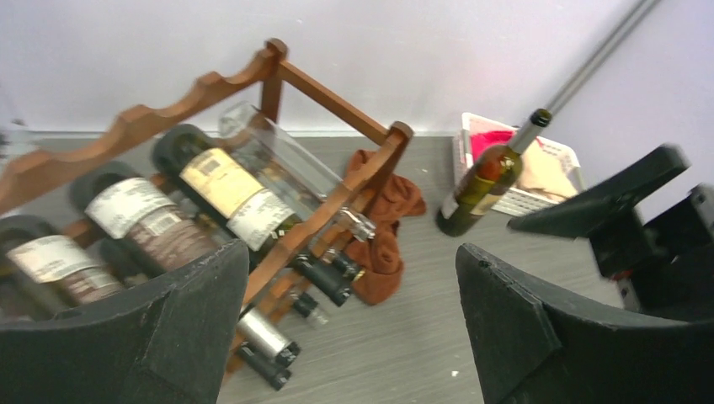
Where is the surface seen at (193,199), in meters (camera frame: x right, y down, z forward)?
(-0.192, -0.005, 0.425)

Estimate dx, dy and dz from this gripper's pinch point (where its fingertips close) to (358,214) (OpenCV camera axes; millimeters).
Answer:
(4, -5, 346)

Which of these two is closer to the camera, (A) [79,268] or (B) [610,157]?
(A) [79,268]

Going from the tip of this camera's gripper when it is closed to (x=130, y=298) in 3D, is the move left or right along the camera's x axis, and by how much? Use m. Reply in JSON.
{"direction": "left", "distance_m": 0.052}

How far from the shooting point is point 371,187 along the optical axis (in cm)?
52.2

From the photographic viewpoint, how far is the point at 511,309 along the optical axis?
0.306 ft

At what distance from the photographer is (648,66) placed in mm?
762

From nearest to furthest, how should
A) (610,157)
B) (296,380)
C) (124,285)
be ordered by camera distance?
(124,285) → (296,380) → (610,157)

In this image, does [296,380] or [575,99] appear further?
[575,99]

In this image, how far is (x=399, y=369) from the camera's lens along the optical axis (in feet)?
1.783

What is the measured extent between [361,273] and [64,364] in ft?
1.726

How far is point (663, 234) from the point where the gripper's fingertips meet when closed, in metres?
0.244

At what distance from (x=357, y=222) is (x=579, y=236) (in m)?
0.262

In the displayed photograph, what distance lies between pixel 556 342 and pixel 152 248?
0.369m

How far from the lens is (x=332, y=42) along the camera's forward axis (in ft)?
2.110

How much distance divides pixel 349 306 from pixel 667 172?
443mm

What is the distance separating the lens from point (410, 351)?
56.4 cm

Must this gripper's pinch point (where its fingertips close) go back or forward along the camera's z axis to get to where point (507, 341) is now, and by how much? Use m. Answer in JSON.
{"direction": "back", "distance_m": 0.053}

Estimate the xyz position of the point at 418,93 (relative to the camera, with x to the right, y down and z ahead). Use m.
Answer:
(0.136, -0.246, 0.808)

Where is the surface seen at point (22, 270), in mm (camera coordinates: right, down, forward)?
(-281, 56, 302)

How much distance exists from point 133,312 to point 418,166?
0.768 meters

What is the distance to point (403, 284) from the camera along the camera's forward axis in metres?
0.630

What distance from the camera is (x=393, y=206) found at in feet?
2.161

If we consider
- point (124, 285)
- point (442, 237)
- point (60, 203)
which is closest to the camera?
point (124, 285)

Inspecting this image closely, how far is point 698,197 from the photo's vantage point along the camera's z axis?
23.7 cm

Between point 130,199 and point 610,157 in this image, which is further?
point 610,157

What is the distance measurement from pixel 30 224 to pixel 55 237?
0.082 feet
